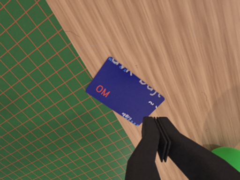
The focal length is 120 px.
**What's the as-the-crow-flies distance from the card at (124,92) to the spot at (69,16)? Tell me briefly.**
Straight line: 9.9 centimetres.

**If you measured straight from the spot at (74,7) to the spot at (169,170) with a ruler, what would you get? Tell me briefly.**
Around 25.8 centimetres, point to point.

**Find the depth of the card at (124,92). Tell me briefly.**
Estimated at 15.3 centimetres.

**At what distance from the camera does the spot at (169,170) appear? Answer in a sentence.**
I'd say 20.2 centimetres.

